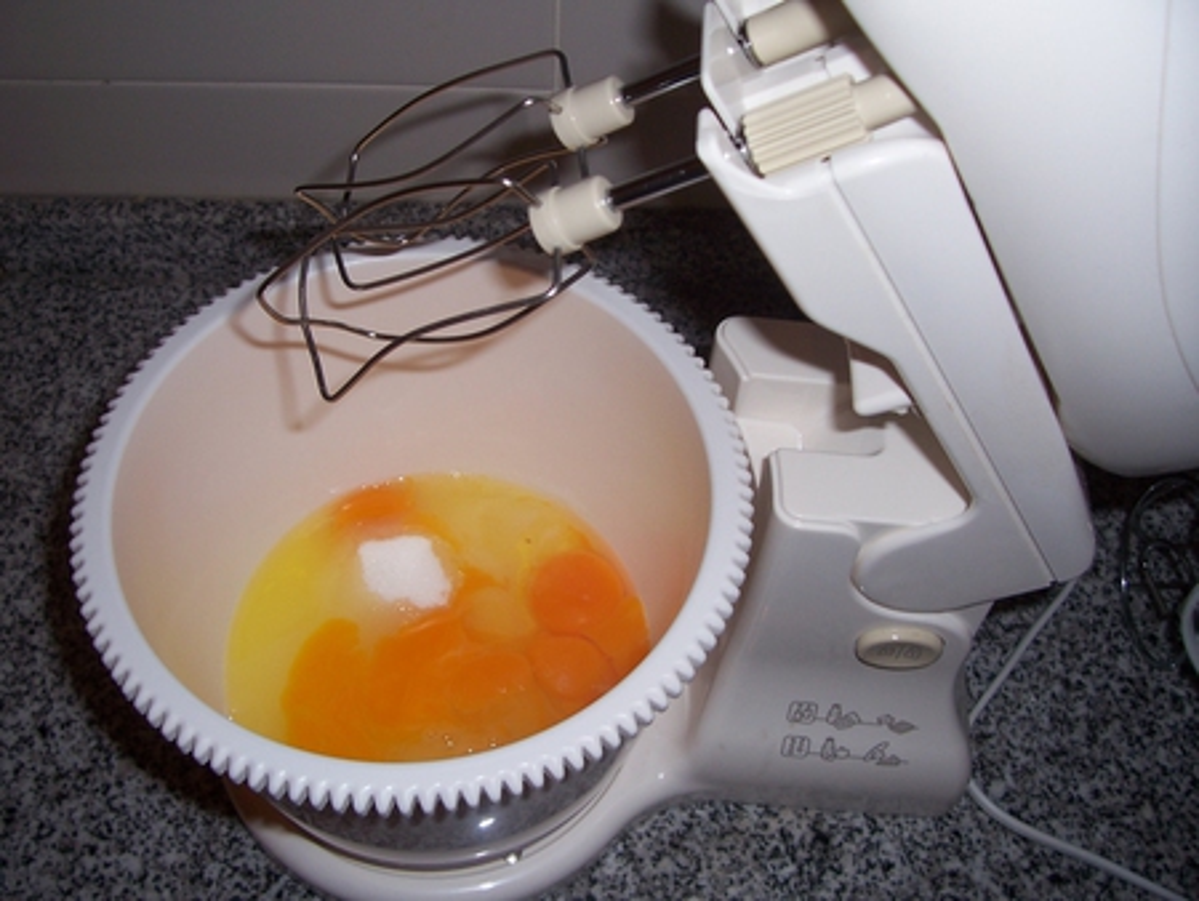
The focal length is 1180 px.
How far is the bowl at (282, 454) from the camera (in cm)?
45.0
